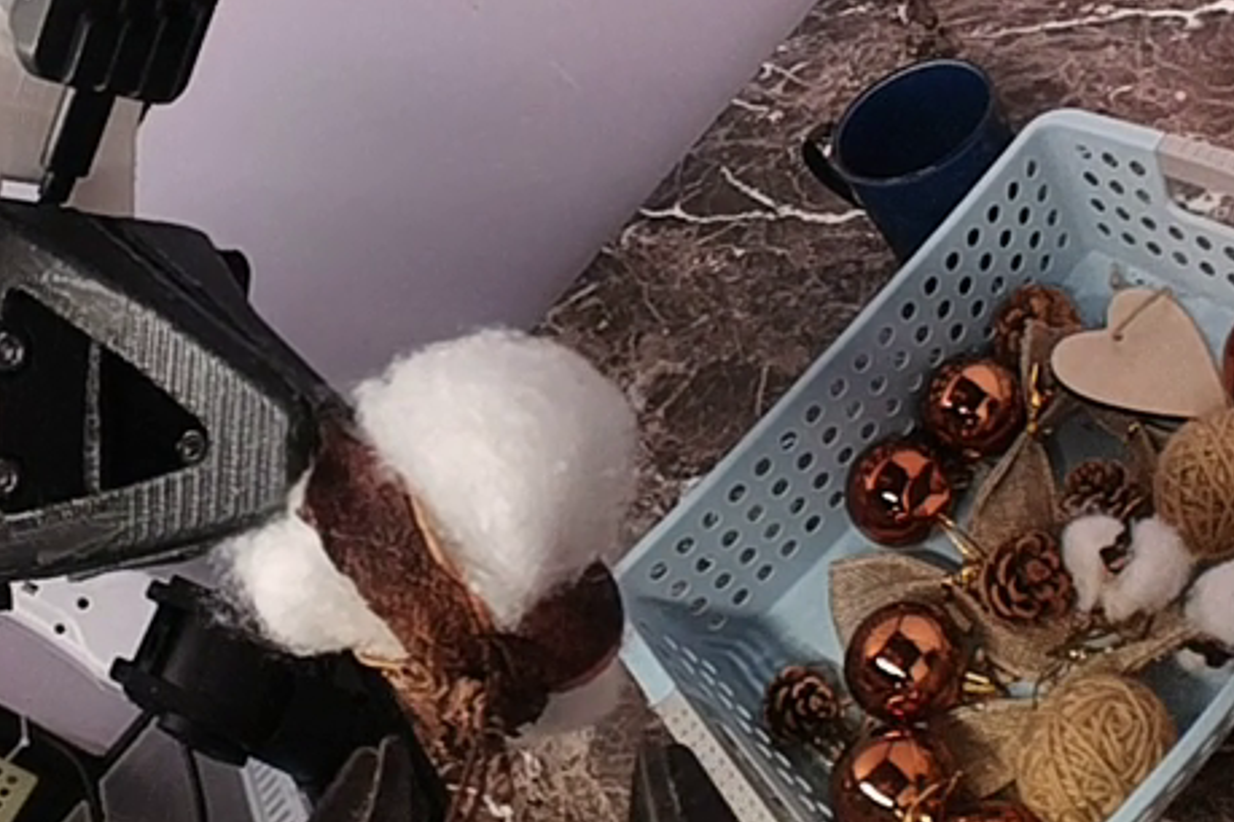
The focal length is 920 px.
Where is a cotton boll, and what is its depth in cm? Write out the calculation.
Position in the image: (504, 431)
Edge pixels: (444, 344), (595, 560)
Span in pixels = √((595 − 444)² + (560 − 344)²) = 264 px
Physical span ≈ 3.0 cm
Distance = focal length × physical span / span in pixels = 920 × 3.0 / 264 = 10.5 cm
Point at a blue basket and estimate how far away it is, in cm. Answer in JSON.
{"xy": [1084, 210], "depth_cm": 36.9}
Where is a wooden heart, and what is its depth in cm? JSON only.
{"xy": [1149, 363], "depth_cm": 31.5}
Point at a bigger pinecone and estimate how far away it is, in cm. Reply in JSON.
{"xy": [1022, 584], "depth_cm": 28.7}
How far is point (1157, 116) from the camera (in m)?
0.404
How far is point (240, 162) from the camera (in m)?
0.602
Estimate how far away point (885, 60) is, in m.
0.598
